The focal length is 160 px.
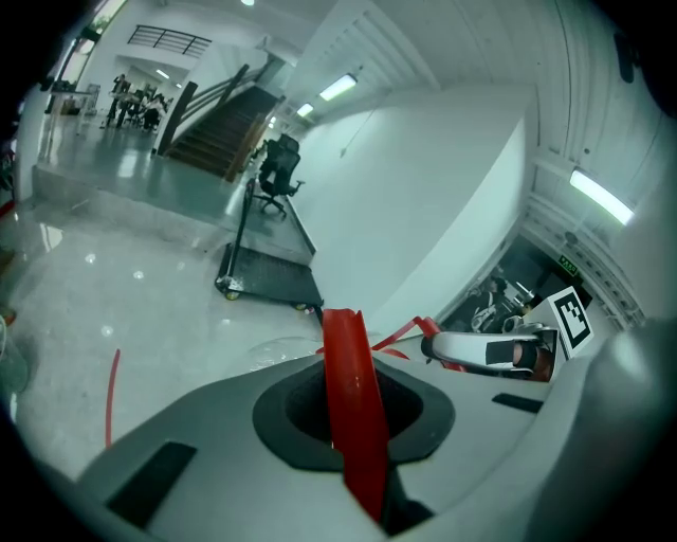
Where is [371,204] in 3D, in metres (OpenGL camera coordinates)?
(0.240, 0.613, -1.389)

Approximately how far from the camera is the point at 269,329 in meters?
1.141

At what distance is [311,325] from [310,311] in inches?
5.76

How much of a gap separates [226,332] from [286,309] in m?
0.565

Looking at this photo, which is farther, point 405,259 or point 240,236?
point 405,259

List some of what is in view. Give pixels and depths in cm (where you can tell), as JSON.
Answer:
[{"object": "red handle strip", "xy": [349, 403]}, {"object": "cart", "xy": [266, 278], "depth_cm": 132.6}]

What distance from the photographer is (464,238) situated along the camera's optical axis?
1074 millimetres

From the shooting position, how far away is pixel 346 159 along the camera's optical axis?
191.5cm

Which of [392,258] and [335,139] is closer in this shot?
[392,258]

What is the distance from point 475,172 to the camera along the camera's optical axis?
0.761 m

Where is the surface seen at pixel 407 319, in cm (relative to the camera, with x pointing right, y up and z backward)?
(65.1, -49.4, -158.1)

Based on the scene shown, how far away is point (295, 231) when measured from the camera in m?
2.235

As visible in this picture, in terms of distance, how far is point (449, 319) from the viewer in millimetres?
2350

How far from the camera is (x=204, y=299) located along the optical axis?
952mm

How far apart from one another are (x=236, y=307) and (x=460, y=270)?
2152 mm

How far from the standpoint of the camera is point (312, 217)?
7.037 ft

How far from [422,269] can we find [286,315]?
1169mm
